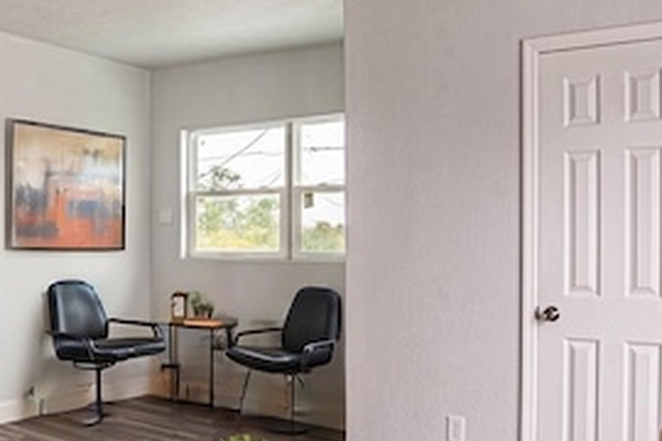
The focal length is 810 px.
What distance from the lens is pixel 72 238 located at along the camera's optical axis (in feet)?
19.4

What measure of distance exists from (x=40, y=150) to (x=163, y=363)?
6.31ft

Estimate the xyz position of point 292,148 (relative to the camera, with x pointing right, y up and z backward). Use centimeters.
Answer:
(-28, 52, -588)

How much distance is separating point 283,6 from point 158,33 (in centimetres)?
109

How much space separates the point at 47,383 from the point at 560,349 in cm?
376

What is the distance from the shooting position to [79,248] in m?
5.96

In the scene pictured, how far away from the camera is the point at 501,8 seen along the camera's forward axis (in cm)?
384

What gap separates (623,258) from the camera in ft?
11.5

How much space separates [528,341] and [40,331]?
3609mm

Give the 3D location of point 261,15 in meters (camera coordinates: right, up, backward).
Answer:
(-0.42, 1.23, -4.93)

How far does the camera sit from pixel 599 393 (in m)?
3.55

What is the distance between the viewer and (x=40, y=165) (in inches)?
224

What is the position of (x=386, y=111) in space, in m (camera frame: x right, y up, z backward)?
(0.28, 0.55, -4.17)

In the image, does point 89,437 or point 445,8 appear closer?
point 445,8

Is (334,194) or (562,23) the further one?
(334,194)

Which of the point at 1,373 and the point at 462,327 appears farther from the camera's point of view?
the point at 1,373

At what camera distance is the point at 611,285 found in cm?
354

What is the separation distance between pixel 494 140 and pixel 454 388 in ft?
3.98

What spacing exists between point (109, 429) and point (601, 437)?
10.4 ft

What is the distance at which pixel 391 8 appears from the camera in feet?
13.7

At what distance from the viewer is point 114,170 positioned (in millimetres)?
6226
